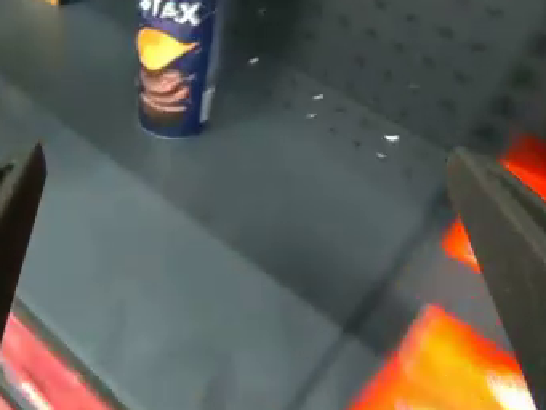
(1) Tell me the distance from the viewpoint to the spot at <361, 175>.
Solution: About 0.458 metres.
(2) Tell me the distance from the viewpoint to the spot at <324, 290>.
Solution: About 0.381 metres.
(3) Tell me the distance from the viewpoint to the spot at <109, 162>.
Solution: About 0.411 metres.
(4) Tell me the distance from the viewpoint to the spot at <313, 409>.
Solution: About 0.326 metres.
